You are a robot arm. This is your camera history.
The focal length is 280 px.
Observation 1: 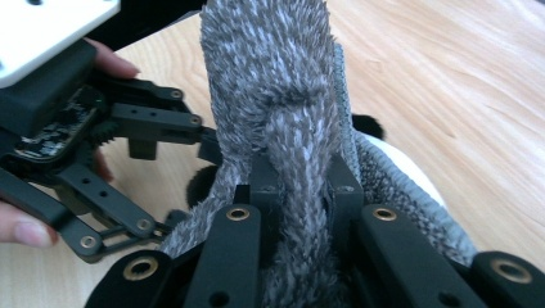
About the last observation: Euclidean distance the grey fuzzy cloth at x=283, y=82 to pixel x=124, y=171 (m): 0.232
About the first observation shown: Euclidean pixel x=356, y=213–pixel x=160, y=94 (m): 0.139
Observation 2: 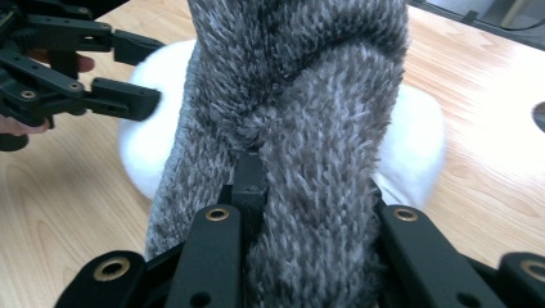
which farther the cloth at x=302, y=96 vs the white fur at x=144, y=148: white fur
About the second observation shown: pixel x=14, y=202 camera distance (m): 0.266
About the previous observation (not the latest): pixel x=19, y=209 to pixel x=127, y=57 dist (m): 0.271
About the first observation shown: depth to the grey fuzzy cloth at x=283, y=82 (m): 0.087
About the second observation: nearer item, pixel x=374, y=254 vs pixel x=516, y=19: pixel x=374, y=254
